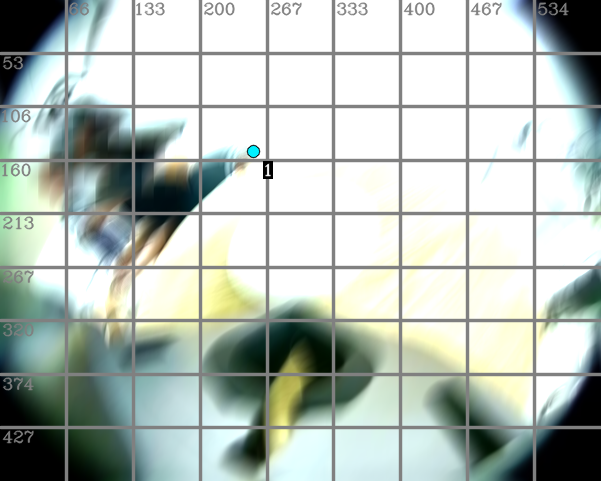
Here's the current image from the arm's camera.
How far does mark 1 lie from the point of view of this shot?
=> Around 75.6 centimeters.
